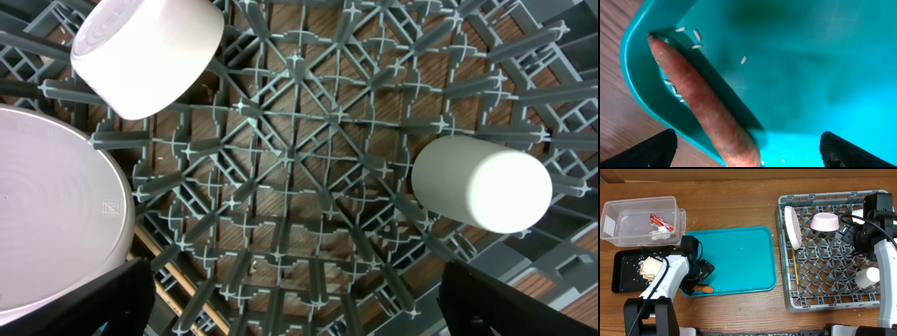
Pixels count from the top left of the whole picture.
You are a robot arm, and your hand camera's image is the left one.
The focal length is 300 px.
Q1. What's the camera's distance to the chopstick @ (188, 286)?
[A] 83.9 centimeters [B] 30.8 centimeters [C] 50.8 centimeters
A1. B

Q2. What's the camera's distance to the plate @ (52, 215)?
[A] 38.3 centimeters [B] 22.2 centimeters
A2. B

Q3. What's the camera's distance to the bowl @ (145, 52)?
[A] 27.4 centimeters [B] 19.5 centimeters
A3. B

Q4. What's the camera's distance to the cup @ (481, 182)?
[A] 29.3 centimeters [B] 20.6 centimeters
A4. B

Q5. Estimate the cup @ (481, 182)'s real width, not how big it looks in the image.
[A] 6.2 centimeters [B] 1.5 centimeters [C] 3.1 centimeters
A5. A

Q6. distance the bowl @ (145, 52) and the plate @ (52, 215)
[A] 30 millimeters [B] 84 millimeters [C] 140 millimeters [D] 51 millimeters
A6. C

